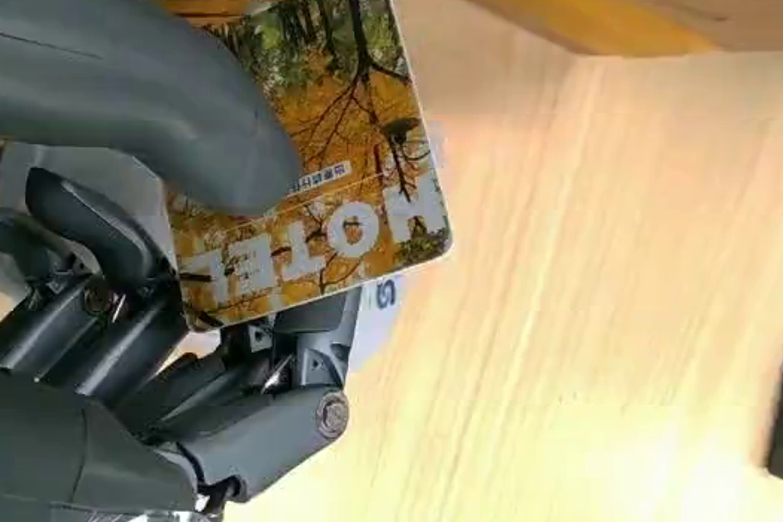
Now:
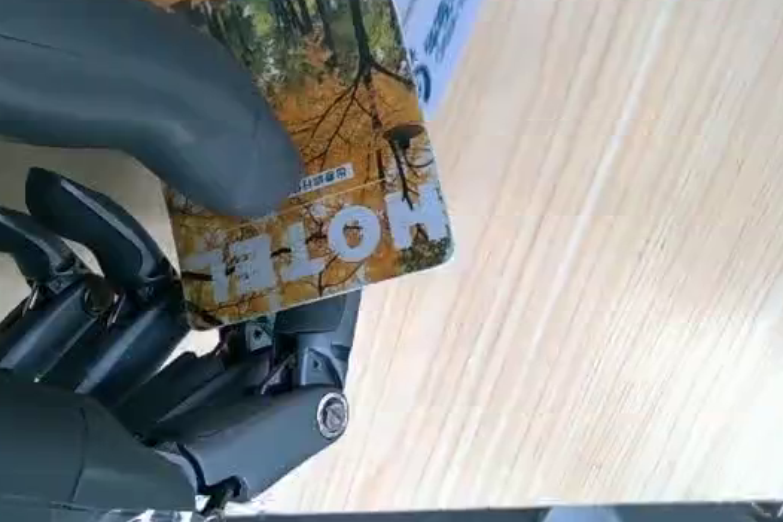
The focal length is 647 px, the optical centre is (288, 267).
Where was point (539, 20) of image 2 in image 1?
[471, 221]
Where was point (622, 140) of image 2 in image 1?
[539, 305]
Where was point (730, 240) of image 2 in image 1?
[629, 377]
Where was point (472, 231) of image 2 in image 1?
[430, 383]
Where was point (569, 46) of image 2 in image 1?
[494, 239]
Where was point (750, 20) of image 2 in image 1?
[622, 212]
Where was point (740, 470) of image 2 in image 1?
out of view
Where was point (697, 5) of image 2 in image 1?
[583, 204]
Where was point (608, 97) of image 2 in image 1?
[525, 274]
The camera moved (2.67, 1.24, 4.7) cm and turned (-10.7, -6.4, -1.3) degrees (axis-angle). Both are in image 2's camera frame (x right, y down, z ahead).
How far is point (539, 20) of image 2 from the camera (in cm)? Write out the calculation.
Same point in image 1: (471, 221)
Lens distortion: small
Without the rotation = (471, 221) rotated by (10.7, 6.4, 1.3) degrees = (562, 97)
Shift in y = 97 - 20 = 77 px
Pixels from centre = 97 - 267 = -170 px
Depth = (focal length * move down - pixels from centre * move ahead) / shift = (647 * 1.24 - (-170) * 4.7) / 77 = (802.28 - (-799)) / 77 = 1601.28 / 77 = 20.8 cm
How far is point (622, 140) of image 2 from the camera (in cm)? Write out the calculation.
Same point in image 1: (539, 305)
Lens distortion: small
Without the rotation = (539, 305) rotated by (10.7, 6.4, 1.3) degrees = (629, 189)
Shift in y = 189 - 140 = 49 px
Pixels from centre = 189 - 267 = -78 px
Depth = (focal length * move down - pixels from centre * move ahead) / shift = (647 * 1.24 - (-78) * 4.7) / 49 = (802.28 - (-366.6)) / 49 = 1168.88 / 49 = 23.9 cm
